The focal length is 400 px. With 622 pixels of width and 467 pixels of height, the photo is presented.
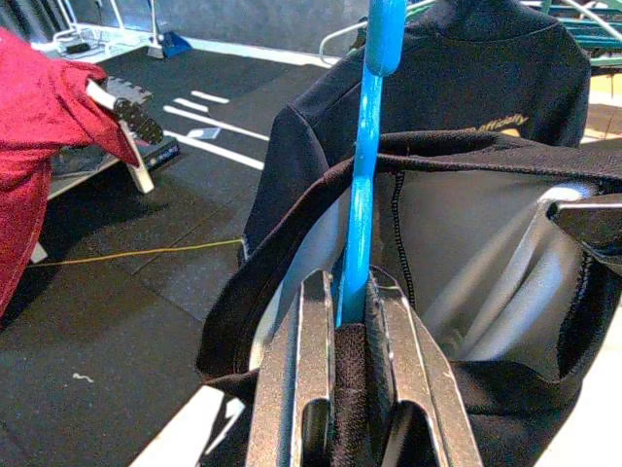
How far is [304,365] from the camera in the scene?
0.069 metres

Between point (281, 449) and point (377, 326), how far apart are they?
0.031 metres

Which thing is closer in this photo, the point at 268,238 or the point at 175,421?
the point at 268,238

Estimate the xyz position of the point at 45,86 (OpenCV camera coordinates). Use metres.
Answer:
(-0.800, -0.437, 1.163)

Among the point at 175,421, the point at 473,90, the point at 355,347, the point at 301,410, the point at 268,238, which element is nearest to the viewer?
the point at 301,410

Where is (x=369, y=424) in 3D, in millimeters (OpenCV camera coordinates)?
(11, 38, 77)

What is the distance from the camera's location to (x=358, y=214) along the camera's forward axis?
101 millimetres

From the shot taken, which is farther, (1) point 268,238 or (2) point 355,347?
(1) point 268,238

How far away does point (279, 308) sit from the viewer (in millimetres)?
162

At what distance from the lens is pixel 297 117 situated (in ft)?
1.156

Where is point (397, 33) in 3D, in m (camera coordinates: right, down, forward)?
(0.022, -0.052, 0.102)

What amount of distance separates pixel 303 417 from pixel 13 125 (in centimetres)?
132.4

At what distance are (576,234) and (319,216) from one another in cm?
8.9

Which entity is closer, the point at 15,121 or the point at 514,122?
the point at 514,122

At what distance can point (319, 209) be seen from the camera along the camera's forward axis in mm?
145

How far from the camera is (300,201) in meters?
0.149

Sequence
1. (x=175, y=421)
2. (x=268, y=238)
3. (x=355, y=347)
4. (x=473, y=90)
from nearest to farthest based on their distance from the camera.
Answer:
(x=355, y=347) → (x=268, y=238) → (x=473, y=90) → (x=175, y=421)

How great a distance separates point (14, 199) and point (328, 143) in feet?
3.398

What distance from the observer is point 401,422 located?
0.065 meters

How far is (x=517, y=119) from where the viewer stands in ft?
1.539

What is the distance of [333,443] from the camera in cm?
7.6

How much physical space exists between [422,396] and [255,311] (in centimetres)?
11.4

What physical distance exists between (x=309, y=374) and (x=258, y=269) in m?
0.092
